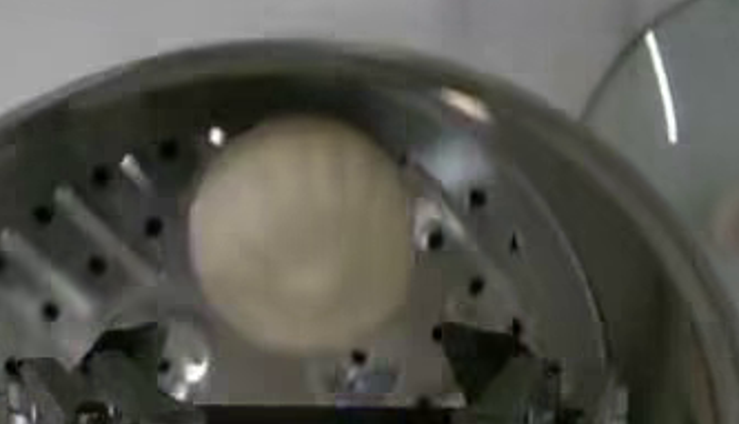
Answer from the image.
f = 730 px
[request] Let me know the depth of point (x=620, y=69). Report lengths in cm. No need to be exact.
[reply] 45 cm
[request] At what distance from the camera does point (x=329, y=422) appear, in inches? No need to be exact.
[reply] 6 in
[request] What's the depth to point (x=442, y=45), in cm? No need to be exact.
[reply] 42 cm
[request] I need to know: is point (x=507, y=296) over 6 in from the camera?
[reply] Yes
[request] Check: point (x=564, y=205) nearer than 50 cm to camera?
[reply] Yes
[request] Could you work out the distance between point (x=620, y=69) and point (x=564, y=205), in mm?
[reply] 217 mm
